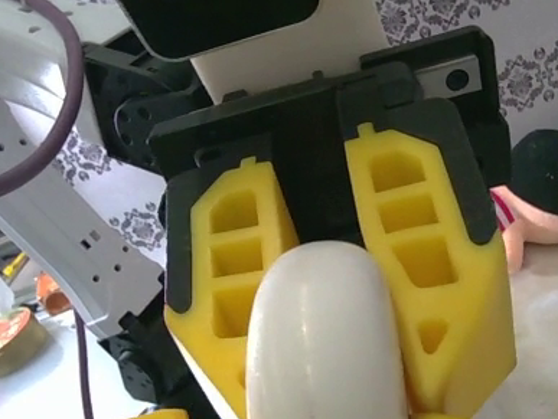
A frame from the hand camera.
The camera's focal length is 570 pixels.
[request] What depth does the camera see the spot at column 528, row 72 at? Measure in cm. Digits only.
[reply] 68.0
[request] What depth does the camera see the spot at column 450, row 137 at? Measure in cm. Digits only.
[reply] 11.9
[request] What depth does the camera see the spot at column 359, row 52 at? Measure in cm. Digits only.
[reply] 15.4
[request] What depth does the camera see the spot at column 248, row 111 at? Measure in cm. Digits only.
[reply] 14.5
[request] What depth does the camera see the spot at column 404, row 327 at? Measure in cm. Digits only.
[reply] 9.4
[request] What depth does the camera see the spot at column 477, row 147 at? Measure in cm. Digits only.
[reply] 15.2
